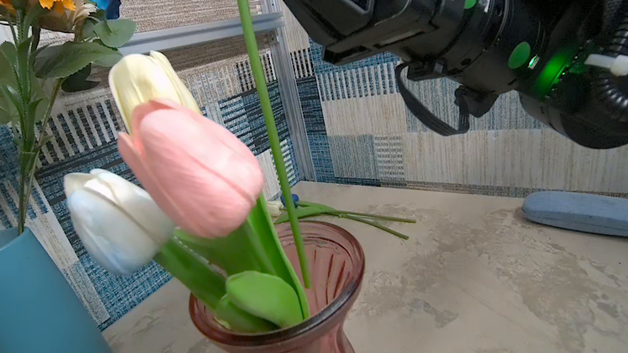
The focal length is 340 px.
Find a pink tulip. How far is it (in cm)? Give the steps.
Position in the image: (195, 167)
Opposite edges: (154, 200), (225, 129)
Span in pixels = √((225 - 154)² + (200 - 129)²) = 100 px
Real span ≈ 3.0 cm
Depth = focal length × real span / span in pixels = 340 × 3.0 / 100 = 10.2 cm
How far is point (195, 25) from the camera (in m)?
0.608
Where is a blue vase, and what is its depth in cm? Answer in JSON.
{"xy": [38, 333], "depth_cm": 34.7}
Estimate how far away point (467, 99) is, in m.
0.238
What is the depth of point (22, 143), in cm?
30.4
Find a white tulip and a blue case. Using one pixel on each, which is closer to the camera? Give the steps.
White tulip: pixel (122, 225), depth ≈ 13.1 cm
Blue case: pixel (587, 212), depth ≈ 47.0 cm
Depths: 13.1 < 47.0
Closer to the camera: white tulip
